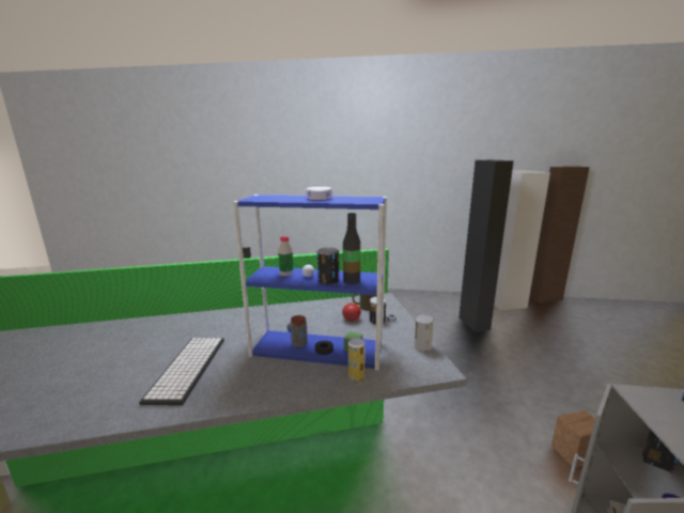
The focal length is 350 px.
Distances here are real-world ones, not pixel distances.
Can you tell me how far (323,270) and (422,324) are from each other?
418mm

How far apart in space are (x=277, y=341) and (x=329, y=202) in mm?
598

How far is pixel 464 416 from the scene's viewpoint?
7.227ft

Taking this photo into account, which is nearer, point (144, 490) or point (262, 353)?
point (262, 353)

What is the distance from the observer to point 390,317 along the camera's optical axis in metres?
1.49

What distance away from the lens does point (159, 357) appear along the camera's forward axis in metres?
1.26

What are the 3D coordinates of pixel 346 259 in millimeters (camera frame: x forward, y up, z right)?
(1130, -9, 16)

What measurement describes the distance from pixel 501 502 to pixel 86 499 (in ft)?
6.64

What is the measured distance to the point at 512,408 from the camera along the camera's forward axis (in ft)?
7.42

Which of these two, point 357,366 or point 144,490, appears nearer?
point 357,366

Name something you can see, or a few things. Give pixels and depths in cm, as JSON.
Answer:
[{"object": "can", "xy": [423, 332], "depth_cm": 125.4}, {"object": "bottle", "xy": [352, 252], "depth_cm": 111.8}, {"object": "jar", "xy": [298, 331], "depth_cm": 125.7}]

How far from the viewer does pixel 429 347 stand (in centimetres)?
127.7

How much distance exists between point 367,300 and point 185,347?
0.77 m

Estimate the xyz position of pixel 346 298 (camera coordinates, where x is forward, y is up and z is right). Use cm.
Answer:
(173.5, -21.1, 2.4)

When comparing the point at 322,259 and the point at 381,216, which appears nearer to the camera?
the point at 381,216

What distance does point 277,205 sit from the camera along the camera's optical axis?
42.31 inches

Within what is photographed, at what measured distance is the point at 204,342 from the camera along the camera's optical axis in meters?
1.32

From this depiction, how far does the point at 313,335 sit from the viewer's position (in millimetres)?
1371
